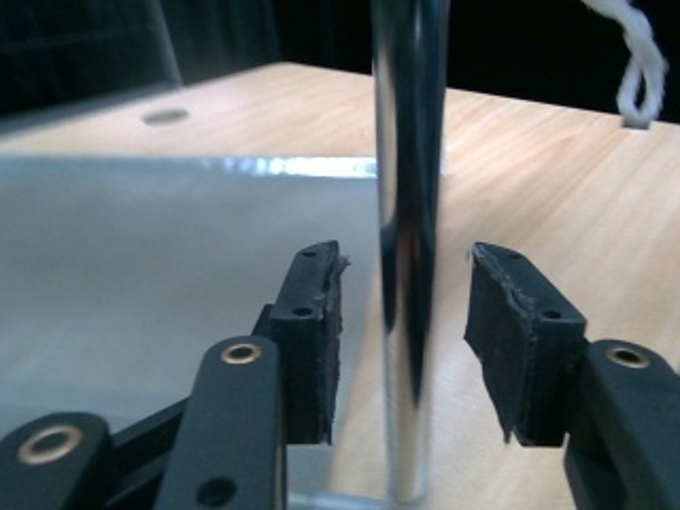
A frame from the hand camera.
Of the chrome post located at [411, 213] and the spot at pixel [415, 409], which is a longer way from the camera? the spot at pixel [415, 409]
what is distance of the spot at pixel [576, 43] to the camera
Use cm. about 90.3 cm
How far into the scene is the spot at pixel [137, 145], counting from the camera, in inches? about 17.8 in
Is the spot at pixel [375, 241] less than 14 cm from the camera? no
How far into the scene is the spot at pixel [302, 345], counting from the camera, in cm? about 7.5 cm
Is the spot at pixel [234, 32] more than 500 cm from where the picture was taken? no
